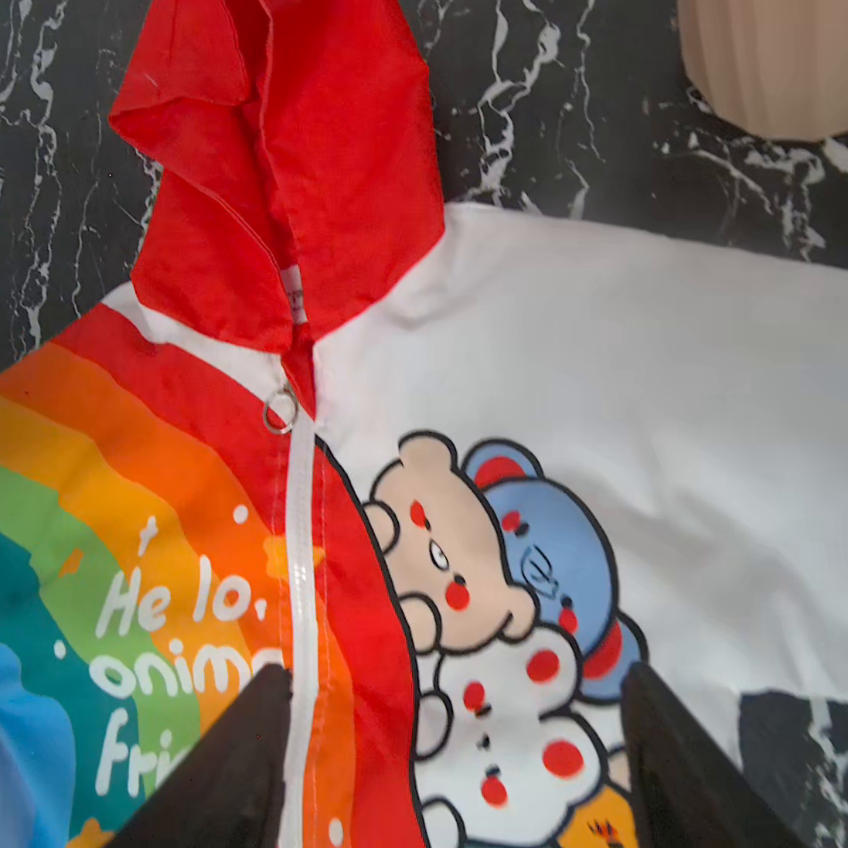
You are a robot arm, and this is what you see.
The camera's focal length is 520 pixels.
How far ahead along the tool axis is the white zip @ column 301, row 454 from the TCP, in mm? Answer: The approach depth from the fingertips to the white zip @ column 301, row 454 is about 159 mm.
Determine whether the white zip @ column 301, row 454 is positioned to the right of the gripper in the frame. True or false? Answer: false
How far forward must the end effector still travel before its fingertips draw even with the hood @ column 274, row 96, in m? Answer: In the gripper's forward direction, the gap from the tips to the hood @ column 274, row 96 measures 0.230 m.
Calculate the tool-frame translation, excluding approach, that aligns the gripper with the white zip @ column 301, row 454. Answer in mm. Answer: The alignment correction needed for the white zip @ column 301, row 454 in the end effector's frame is 81 mm to the left and 55 mm down.
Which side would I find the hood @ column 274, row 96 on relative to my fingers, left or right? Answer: Compared with the jaws, the hood @ column 274, row 96 is off to the left.
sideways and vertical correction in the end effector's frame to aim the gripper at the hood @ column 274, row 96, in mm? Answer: The alignment correction needed for the hood @ column 274, row 96 in the tool frame is 94 mm to the left and 96 mm up.
